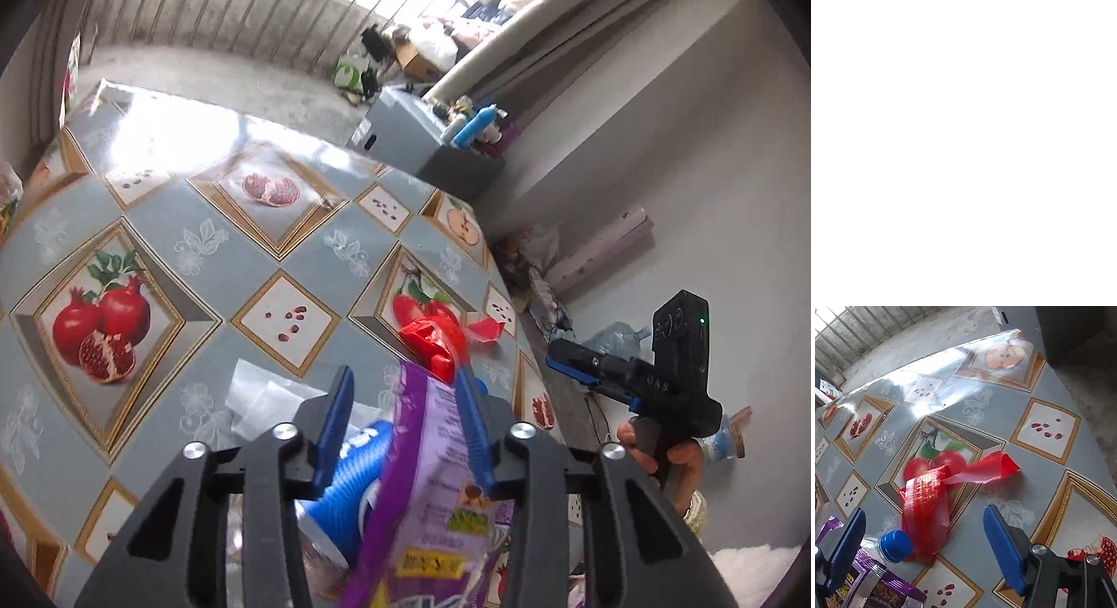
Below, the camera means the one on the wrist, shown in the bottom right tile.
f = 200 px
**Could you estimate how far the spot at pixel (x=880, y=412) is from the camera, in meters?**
0.348 meters, roughly.

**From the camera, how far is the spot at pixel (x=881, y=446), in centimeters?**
Roughly 30.3 centimeters.

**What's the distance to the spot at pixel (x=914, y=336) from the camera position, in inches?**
The camera is 63.0 inches from the spot at pixel (x=914, y=336).

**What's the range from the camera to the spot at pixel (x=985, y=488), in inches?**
It's about 8.3 inches away.

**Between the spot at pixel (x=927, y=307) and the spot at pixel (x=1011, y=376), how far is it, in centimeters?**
Roughly 207.7 centimeters.

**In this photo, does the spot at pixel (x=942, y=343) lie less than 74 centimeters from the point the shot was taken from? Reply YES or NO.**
NO

